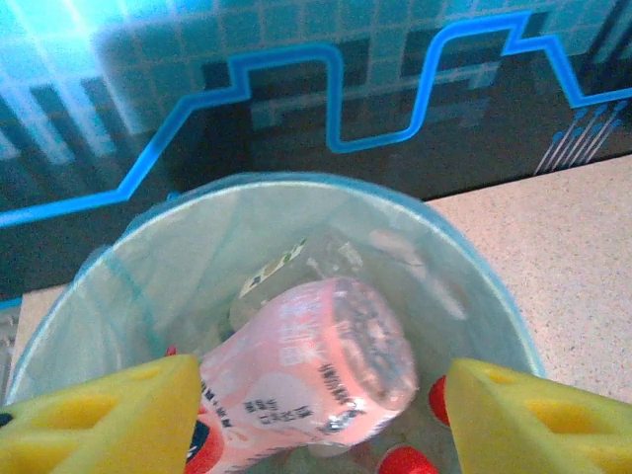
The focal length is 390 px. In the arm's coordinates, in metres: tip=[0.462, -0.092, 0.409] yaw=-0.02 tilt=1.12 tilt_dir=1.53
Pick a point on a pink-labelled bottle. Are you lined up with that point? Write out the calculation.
Pink-labelled bottle: pixel (316, 365)
Going straight down, the gripper lands at: (317, 422)
Gap right in the image ≈ 0.000 m
Gap up in the image ≈ 0.016 m
Image right, in the arm's axes = (cos(yaw), sin(yaw)) = (cos(-0.02), sin(-0.02)) = (1.000, -0.020)
Image up, in the arm's axes = (-sin(yaw), cos(yaw)) = (0.020, 1.000)
Move = gap right · image right + gap up · image up = 0.000 · (1.000, -0.020) + 0.016 · (0.020, 1.000) = (0.000, 0.016) m
Target = tip + move = (0.462, -0.092) + (0.000, 0.016) = (0.462, -0.076) m
Length of the move = √(0.000² + 0.016²) = 0.016 m
Lined up (within 0.02 m)? 0.016 < 0.02, so yes
